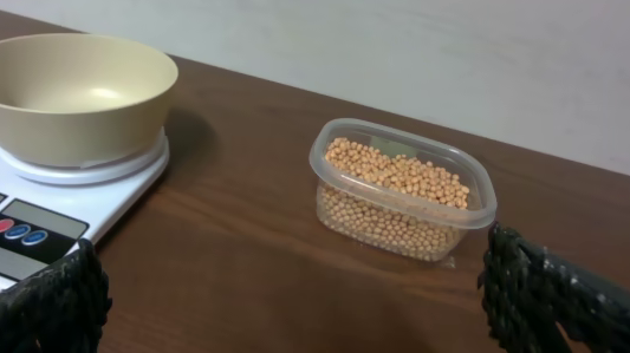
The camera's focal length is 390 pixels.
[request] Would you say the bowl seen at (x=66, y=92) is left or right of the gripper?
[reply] left
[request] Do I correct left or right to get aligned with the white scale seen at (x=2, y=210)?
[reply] left
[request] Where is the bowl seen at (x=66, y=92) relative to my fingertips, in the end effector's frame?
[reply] left 22.5 centimetres / down 4.8 centimetres / forward 30.1 centimetres
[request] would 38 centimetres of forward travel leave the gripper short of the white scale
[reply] no
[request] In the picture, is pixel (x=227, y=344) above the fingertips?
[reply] no
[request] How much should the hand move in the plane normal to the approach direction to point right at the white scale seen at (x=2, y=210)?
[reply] left 21.2 centimetres / down 9.6 centimetres
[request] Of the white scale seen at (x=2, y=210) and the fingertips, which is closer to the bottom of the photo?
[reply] the fingertips
